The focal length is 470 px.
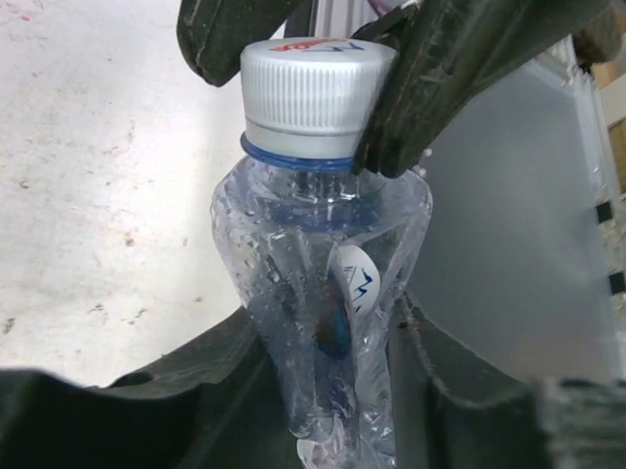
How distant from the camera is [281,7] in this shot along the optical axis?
100 millimetres

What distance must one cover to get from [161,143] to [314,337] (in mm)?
365

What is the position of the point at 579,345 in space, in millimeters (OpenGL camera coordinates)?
(354, -147, -590)

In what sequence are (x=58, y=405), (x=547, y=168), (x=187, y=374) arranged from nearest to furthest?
(x=58, y=405) < (x=187, y=374) < (x=547, y=168)

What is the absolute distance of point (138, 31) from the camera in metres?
0.45

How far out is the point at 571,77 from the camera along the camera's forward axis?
83.2cm

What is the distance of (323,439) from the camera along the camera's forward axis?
0.10 m

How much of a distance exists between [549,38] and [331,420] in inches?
3.83

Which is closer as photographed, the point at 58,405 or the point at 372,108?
the point at 58,405

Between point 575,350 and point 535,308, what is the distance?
8.5 cm

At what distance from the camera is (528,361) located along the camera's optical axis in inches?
21.17

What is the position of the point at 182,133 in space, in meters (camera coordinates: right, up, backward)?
(-0.116, 0.091, -0.436)

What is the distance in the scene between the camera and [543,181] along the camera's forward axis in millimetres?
678

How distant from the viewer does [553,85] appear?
79.1 cm

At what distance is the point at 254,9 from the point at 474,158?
0.57m

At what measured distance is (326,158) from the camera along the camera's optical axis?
0.282 feet

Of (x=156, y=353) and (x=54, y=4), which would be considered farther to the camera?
(x=54, y=4)

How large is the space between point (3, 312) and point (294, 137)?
0.33m

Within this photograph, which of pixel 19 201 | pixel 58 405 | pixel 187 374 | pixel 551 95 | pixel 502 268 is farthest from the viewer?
pixel 551 95

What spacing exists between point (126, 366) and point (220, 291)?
9.0 cm

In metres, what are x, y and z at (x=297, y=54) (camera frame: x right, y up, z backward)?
(-0.002, 0.032, -0.084)

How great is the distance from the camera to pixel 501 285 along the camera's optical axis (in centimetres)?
56.0

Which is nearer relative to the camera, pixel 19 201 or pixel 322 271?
pixel 322 271
